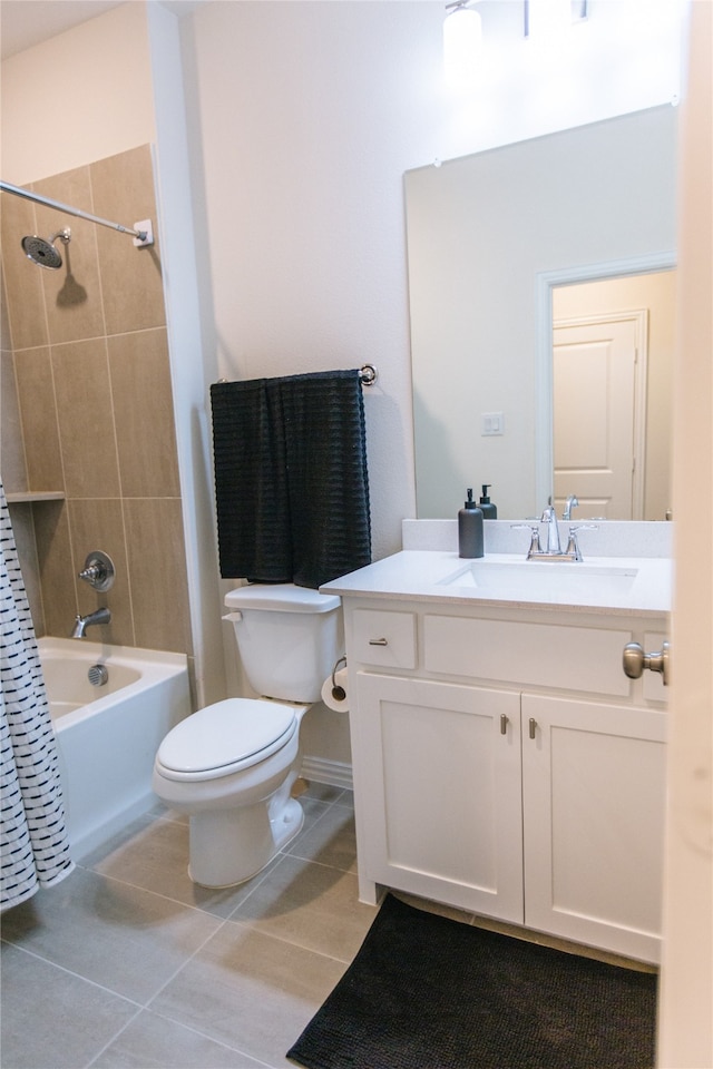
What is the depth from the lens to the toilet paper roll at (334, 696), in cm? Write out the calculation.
Edges: (341, 668), (342, 714)
True span parallel to the image plane ≈ 12.9 cm
Span in pixels = sqrt((342 - 341)^2 + (714 - 668)^2) = 46 px
Focal length ≈ 610 px
Depth = focal length * true span / span in pixels = 610 * 12.9 / 46 = 171.1 cm
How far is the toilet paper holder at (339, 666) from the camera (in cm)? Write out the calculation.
Edges: (341, 657), (340, 701)
True span parallel to the image plane ≈ 12.6 cm
Span in pixels = sqrt((341 - 340)^2 + (701 - 657)^2) = 44 px
Depth = focal length * true span / span in pixels = 610 * 12.6 / 44 = 174.7 cm
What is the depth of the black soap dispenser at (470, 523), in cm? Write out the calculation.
Edges: (470, 488), (471, 559)
True span parallel to the image plane ≈ 20.2 cm
Span in pixels = sqrt((471 - 470)^2 + (559 - 488)^2) = 71 px
Depth = focal length * true span / span in pixels = 610 * 20.2 / 71 = 173.5 cm
